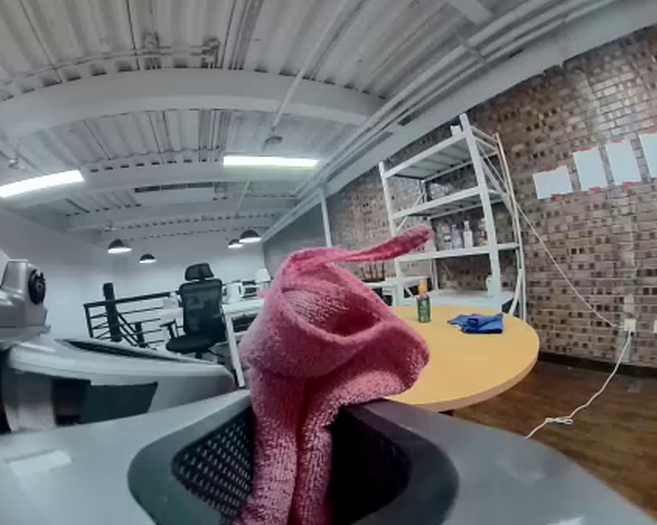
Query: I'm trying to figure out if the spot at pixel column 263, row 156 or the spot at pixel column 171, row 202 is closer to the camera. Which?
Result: Looks like the spot at pixel column 263, row 156.
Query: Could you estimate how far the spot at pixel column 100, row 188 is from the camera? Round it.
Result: Roughly 2.5 m from the viewpoint.
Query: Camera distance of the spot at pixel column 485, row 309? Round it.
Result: Approximately 1.0 m.
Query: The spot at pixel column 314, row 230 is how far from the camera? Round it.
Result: Roughly 5.1 m from the viewpoint.
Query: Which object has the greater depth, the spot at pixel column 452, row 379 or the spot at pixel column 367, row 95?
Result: My answer is the spot at pixel column 367, row 95.
